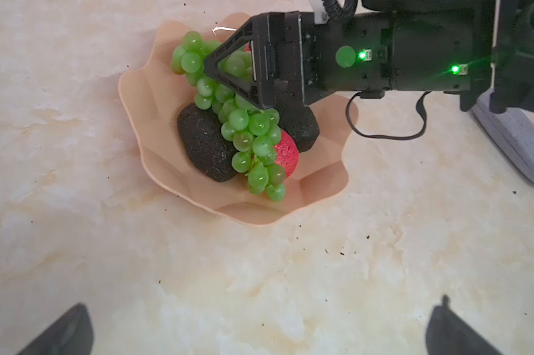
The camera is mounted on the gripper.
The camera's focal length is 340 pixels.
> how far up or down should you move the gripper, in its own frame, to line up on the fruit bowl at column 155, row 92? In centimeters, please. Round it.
4 cm down
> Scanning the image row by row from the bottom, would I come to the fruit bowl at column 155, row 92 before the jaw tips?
No
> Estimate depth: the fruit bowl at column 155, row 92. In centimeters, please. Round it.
36 cm
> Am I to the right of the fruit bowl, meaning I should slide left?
Yes
